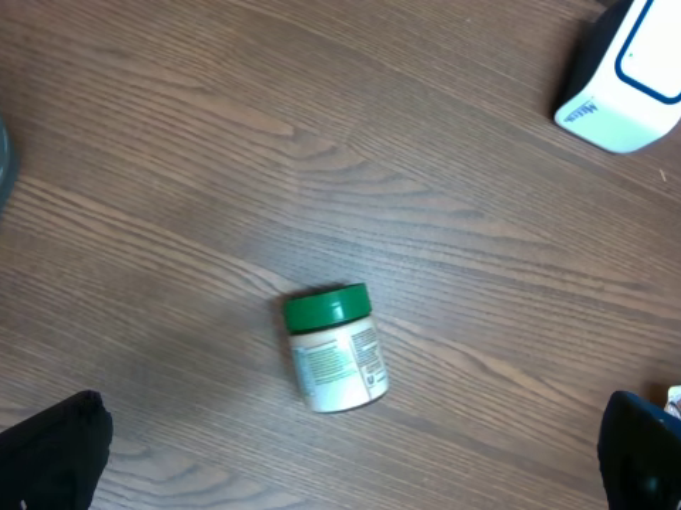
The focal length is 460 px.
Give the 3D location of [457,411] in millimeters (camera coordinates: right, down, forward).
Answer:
(103, 138, 405)

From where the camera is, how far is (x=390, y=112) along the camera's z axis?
41.4cm

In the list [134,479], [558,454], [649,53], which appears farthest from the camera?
[558,454]

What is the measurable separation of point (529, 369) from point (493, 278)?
0.295ft

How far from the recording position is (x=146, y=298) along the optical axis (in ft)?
1.19

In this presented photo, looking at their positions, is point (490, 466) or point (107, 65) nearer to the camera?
point (107, 65)

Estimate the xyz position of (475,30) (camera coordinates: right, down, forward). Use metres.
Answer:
(0.129, -0.214, 0.438)

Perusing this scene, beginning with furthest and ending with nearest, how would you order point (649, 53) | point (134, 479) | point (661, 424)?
1. point (649, 53)
2. point (134, 479)
3. point (661, 424)

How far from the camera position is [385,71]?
41.6 centimetres

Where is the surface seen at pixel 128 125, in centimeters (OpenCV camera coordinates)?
(-17.1, -10.5, 36.8)

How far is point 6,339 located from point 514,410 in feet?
1.38

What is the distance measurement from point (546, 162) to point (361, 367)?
27.5cm

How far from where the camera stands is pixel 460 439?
404 millimetres

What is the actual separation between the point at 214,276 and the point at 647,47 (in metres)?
0.41

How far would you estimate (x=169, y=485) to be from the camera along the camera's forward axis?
1.164 ft

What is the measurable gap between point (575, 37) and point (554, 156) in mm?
127

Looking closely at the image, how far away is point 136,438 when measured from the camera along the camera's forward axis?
0.35m

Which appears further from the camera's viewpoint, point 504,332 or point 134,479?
point 504,332

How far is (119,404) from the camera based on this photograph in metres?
0.35

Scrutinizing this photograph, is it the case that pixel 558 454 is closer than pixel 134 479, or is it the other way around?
pixel 134 479

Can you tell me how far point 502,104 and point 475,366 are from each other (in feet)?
0.81

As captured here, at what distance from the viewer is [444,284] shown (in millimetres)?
412

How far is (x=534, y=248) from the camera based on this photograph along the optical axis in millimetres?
432
